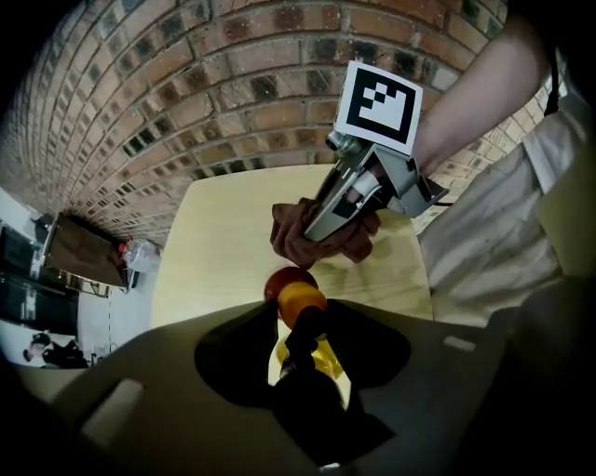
> What's the z-distance of the spot @ 215,250 from the camera (cm)?
27.7 centimetres.
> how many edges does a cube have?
a cube has 12 edges.
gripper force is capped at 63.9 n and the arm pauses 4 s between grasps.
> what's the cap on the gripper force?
63.9 n
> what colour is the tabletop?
the tabletop is a pale yellowish wood colour.
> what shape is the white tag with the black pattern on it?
roughly square
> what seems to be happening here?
someone seems to be using hand-held grippers to handle a dark reddish cloth and a roundish red and orange item over a table.
